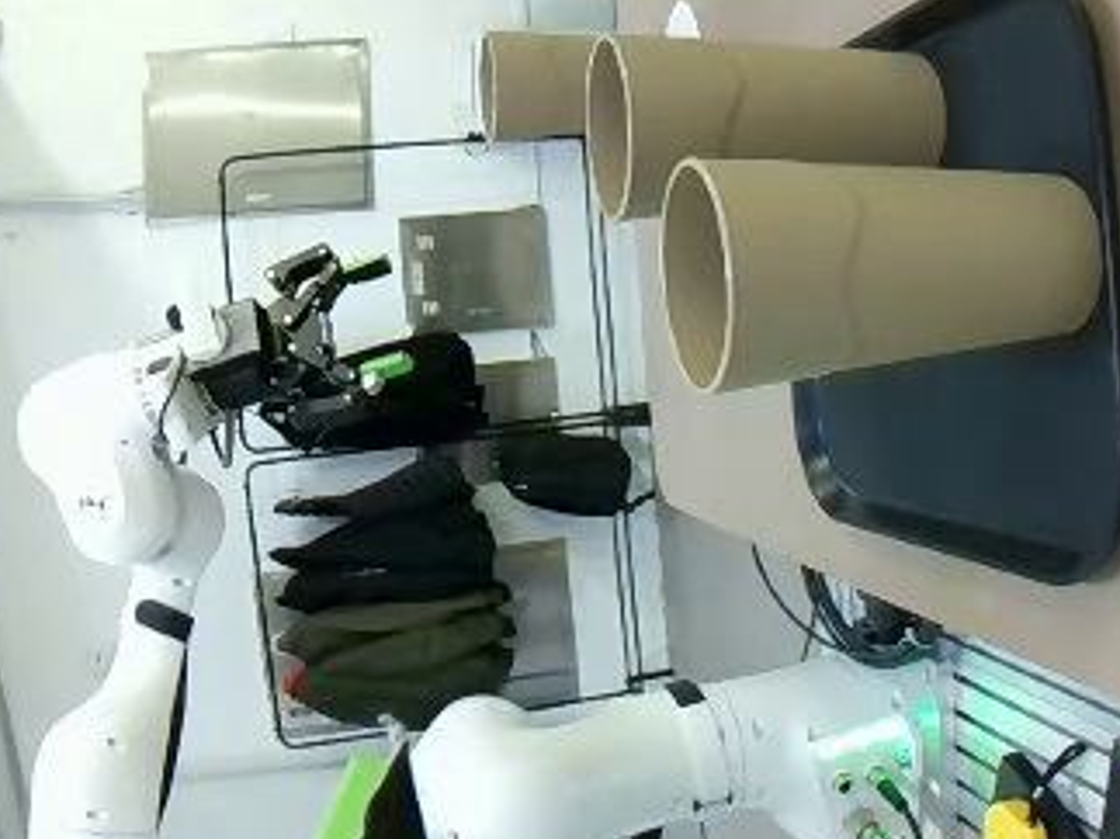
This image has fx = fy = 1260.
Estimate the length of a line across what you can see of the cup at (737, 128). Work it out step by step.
Physical size ≈ 17.3 cm
Endpoints: (587, 128), (944, 128)
Apparent size = 944 - 587 = 357 px
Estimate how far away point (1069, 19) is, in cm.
46.7
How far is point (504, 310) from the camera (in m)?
4.212
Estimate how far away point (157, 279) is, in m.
3.810
